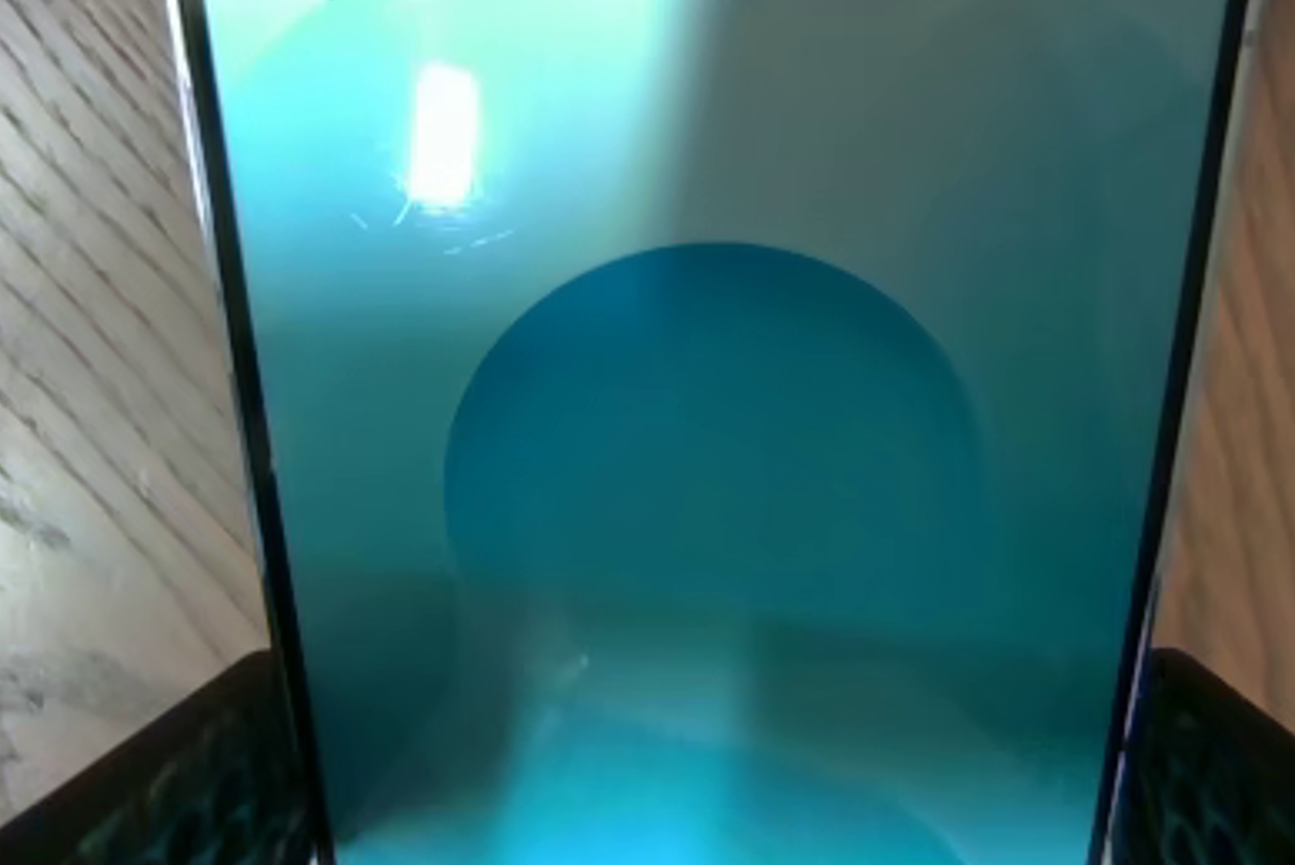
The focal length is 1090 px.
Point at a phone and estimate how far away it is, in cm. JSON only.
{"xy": [709, 125], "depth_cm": 7.4}
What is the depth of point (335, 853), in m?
0.10
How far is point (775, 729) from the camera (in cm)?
9.0
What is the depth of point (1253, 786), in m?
0.08
